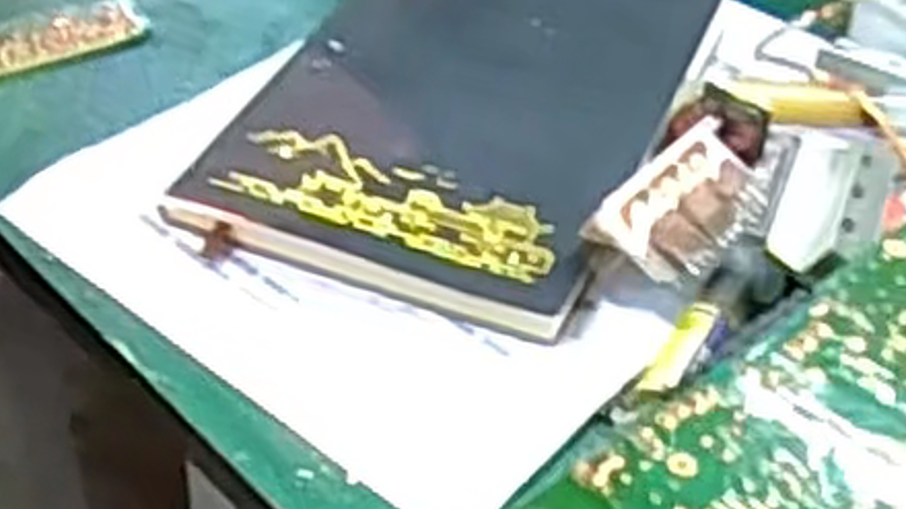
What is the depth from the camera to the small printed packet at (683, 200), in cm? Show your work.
Opposite edges: (584, 238), (720, 121)
Real size parallel to the image plane ~ 5.9 cm
Size in the image = sqrt((720 - 584)**2 + (238 - 121)**2) = 179 px
Focal length ~ 1510 px
Distance from the camera = focal length * real size / size in the image = 1510 * 5.9 / 179 = 49.8 cm
